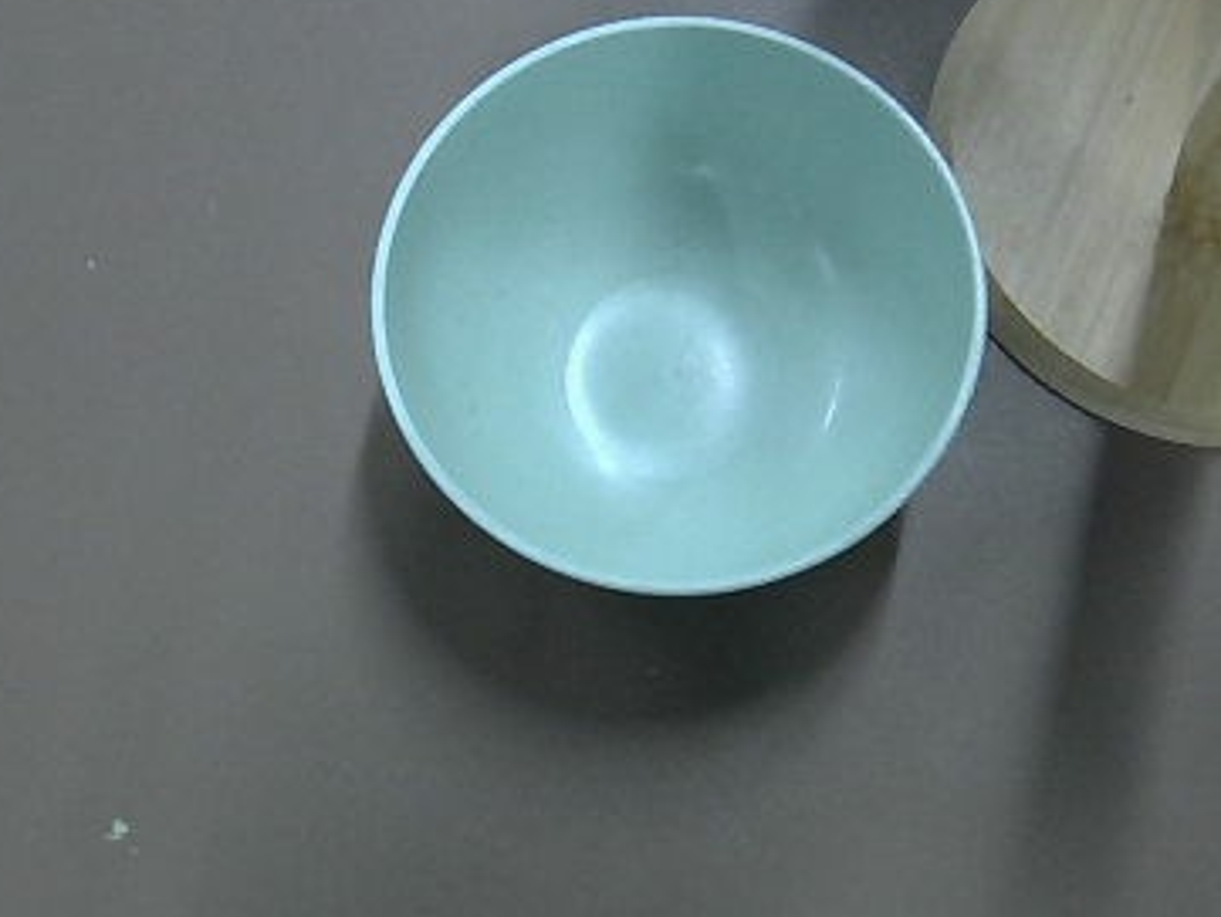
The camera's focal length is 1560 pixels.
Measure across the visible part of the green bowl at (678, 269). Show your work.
Real size ≈ 13.3 cm
Opposite edges: (373, 306), (985, 306)
Size in the image = 985 − 373 = 612 px
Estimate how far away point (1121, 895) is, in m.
0.36
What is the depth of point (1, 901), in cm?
37.4
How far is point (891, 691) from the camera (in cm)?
37.6
